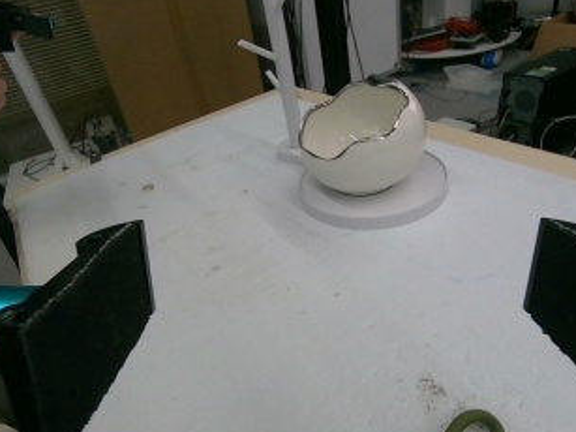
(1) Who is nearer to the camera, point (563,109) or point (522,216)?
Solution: That's point (522,216).
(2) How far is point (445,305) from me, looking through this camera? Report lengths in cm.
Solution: It's about 30.4 cm away.
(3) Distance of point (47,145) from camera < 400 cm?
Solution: Yes.
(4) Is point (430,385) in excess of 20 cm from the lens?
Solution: Yes.
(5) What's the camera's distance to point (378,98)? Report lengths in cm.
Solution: Estimated at 44.7 cm.
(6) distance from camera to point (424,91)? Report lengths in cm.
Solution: Maybe 253.2 cm.
